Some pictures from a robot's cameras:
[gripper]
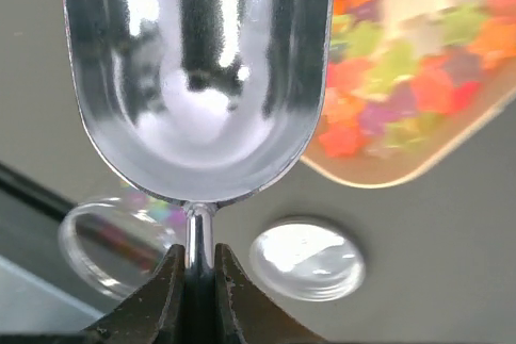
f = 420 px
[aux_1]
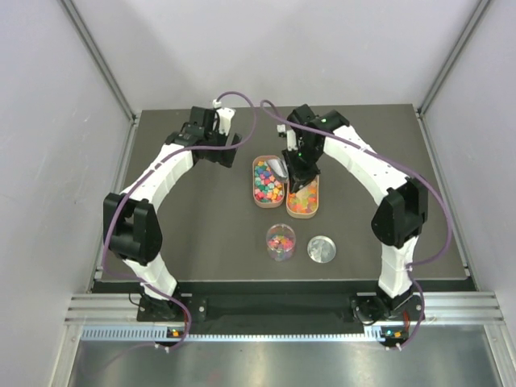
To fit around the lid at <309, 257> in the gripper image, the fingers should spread 95 millimeters.
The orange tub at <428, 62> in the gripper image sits 212 millimeters from the camera.
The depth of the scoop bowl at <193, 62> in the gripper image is 92 millimeters.
